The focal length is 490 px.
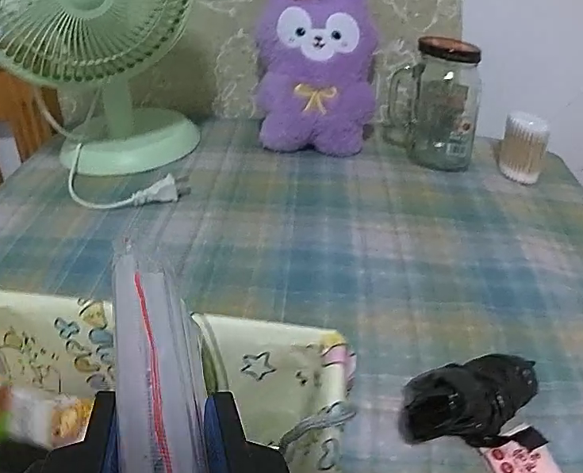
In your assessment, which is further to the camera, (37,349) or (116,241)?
(116,241)

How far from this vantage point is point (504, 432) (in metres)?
0.259

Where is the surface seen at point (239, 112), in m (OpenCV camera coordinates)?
(-0.066, -0.168, 0.650)

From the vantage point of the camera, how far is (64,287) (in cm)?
35.0

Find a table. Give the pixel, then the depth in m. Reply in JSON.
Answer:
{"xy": [444, 279], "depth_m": 0.383}

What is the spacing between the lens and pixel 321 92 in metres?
0.520

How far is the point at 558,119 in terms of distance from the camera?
0.613 m

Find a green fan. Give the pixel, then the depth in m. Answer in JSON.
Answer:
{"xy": [87, 17], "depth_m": 0.378}

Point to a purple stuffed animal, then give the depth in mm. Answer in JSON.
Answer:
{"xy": [317, 73], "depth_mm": 514}

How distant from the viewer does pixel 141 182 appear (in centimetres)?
49.3

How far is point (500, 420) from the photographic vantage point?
250 millimetres

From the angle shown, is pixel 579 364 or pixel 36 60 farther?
pixel 36 60

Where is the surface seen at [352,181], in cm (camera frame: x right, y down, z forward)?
(6.5, -5.8, 50.9)

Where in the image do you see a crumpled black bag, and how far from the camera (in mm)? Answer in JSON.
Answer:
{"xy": [468, 398], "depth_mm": 228}

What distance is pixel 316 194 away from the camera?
482 mm

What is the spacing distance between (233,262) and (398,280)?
0.132 m

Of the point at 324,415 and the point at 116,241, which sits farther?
the point at 116,241

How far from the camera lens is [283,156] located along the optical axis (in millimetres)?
552

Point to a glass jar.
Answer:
(444, 104)

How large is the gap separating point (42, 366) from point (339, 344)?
0.472 feet

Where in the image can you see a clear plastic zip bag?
(163,398)

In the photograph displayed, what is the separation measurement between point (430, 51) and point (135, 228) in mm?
357
